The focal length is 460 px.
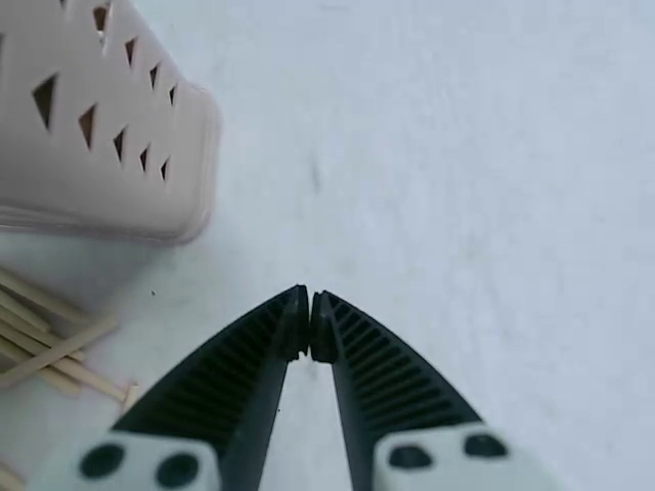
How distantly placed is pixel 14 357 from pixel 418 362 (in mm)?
199

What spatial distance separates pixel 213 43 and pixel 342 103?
0.229 ft

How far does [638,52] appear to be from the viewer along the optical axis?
0.216 m

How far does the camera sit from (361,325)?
0.392 feet

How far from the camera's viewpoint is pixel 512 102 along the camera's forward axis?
216 mm

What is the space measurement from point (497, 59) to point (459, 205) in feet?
0.236

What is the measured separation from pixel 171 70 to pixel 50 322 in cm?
13.0

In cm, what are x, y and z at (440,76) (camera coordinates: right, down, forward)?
(4.9, -8.0, 21.8)

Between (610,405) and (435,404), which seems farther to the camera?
(610,405)

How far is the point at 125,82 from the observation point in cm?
13.3

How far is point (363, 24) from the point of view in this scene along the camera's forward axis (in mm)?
222

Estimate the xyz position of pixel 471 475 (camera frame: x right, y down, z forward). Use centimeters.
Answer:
(2.0, 3.5, 7.1)

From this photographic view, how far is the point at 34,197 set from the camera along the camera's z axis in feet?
0.358

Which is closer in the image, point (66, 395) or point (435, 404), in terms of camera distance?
point (435, 404)

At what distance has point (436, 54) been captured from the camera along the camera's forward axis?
219 millimetres

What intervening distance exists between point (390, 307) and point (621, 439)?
0.114 meters

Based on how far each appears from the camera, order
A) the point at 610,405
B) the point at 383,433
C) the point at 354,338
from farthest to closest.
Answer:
1. the point at 610,405
2. the point at 354,338
3. the point at 383,433

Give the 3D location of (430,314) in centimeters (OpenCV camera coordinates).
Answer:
(4.2, 3.1, 20.7)

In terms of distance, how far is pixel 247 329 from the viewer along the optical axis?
0.115m

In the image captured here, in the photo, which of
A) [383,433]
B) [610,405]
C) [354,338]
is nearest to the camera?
[383,433]

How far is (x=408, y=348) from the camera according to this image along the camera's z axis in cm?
10.8

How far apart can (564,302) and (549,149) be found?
0.070 m

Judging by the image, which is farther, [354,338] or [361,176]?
[361,176]
